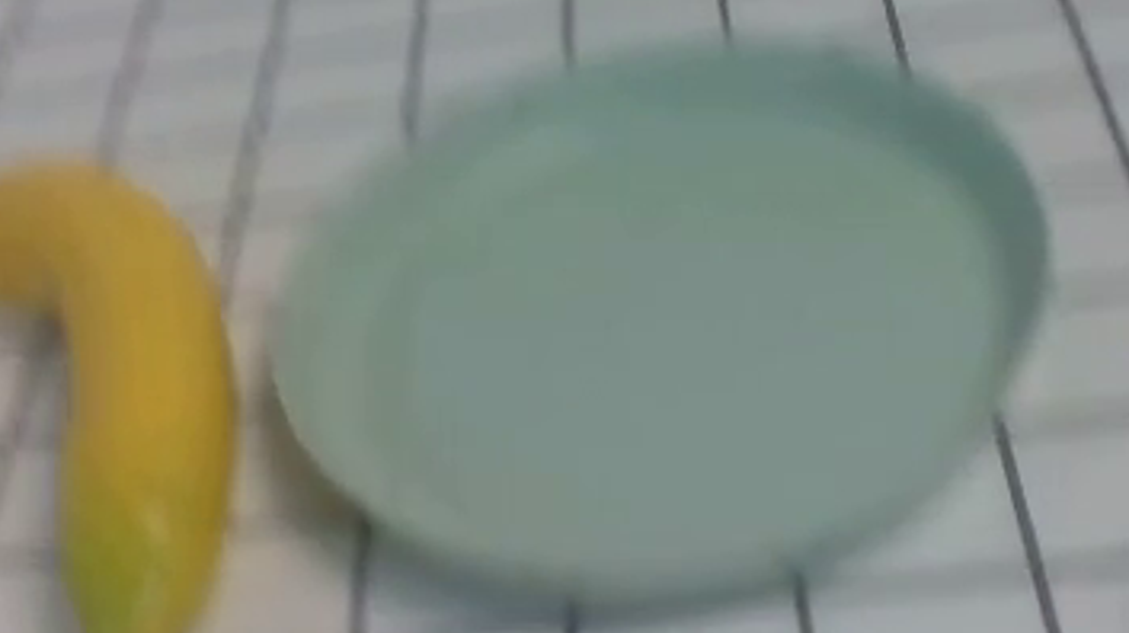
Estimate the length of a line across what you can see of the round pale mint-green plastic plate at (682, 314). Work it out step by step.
Real span ≈ 17.3 cm
Edges: (275, 372), (1047, 279)
Span in pixels = √((1047 − 275)² + (372 − 279)²) = 778 px
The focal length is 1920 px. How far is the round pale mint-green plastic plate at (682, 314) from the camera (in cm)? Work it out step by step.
Depth = focal length × real span ÷ span in pixels = 1920 × 17.3 ÷ 778 = 42.7 cm
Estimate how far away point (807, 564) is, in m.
0.381
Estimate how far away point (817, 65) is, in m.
0.488
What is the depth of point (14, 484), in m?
0.451
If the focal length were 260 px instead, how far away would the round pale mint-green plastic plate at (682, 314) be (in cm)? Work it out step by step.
Depth = focal length × real span ÷ span in pixels = 260 × 17.3 ÷ 778 = 5.8 cm
